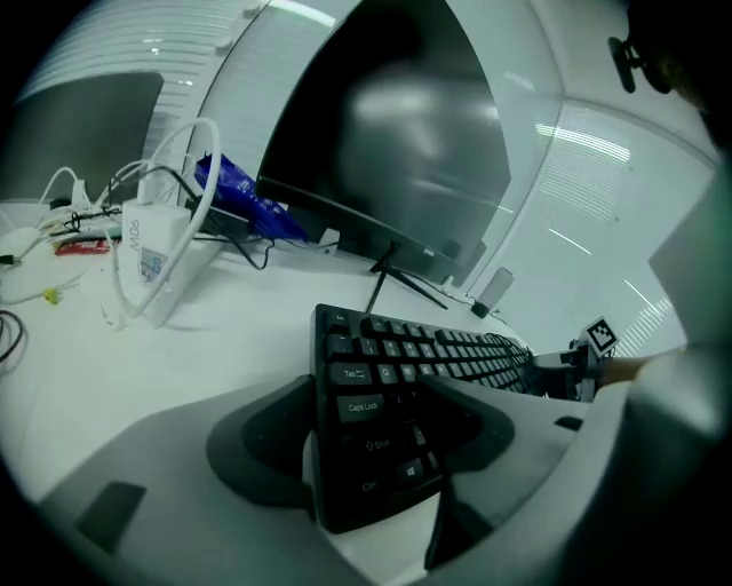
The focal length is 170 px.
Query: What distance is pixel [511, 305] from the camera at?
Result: 77.5cm
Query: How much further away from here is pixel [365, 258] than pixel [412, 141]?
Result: 29.2cm
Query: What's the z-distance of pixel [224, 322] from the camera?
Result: 13.3cm
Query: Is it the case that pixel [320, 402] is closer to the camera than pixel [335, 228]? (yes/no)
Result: yes
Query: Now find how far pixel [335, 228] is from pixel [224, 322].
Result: 29.6cm
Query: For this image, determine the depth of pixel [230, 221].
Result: 17.6cm
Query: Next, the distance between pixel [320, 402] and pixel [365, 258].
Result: 41.1cm
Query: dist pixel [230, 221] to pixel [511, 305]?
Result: 114.4cm
